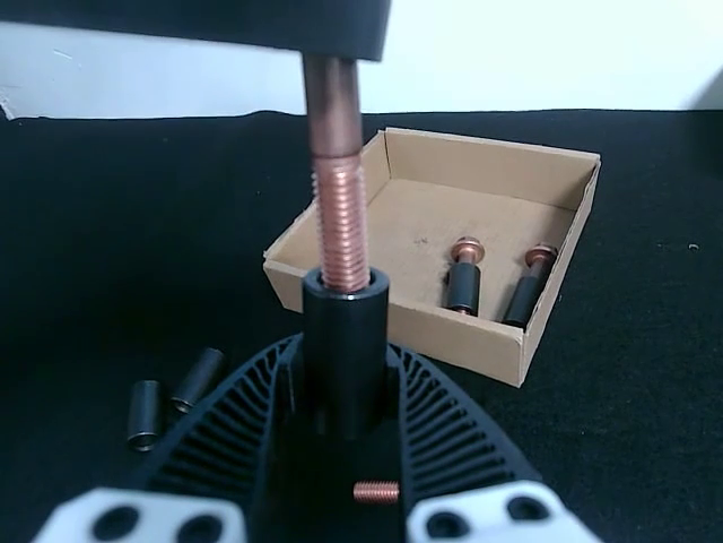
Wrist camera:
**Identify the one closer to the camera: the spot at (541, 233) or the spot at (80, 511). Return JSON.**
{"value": "spot at (80, 511)"}

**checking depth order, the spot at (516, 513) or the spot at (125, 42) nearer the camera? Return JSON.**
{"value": "spot at (516, 513)"}

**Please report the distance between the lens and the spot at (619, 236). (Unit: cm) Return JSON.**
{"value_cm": 32.0}

